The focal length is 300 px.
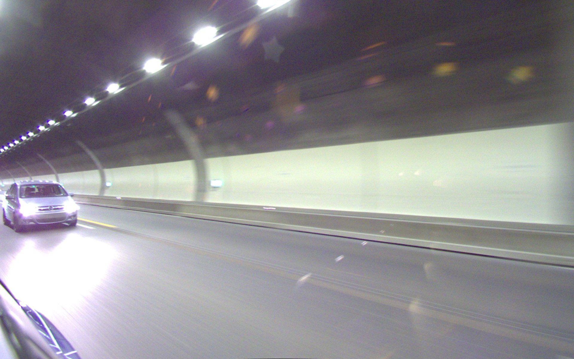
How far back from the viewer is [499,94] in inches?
371

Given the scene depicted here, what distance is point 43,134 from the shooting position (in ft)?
115

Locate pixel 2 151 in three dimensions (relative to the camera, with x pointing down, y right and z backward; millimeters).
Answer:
(-4560, -48874, -52053)

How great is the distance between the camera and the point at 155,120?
21291mm

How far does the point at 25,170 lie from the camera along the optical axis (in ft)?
197

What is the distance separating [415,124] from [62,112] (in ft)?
94.6

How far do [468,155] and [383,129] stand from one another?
317 centimetres

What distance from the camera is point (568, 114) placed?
8.66 metres

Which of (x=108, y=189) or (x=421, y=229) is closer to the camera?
(x=421, y=229)

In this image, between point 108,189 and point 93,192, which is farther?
point 93,192

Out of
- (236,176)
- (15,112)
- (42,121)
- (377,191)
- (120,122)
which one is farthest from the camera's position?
(42,121)

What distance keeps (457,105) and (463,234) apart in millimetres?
6151

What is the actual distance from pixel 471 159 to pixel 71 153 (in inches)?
1680

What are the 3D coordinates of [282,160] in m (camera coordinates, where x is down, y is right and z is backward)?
(-0.93, -0.02, -16.23)

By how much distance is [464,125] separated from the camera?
10.4 m

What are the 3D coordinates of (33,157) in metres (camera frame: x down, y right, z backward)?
(-3.30, -40.36, -48.35)

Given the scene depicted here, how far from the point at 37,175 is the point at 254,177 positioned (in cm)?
5819

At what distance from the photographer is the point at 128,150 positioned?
27.4 m

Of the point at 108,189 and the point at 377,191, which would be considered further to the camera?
the point at 108,189

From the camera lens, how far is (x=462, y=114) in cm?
1026

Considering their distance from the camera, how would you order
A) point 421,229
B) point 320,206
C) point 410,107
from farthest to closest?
point 320,206, point 410,107, point 421,229

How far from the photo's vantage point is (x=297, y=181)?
1571cm

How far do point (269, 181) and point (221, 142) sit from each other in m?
4.37
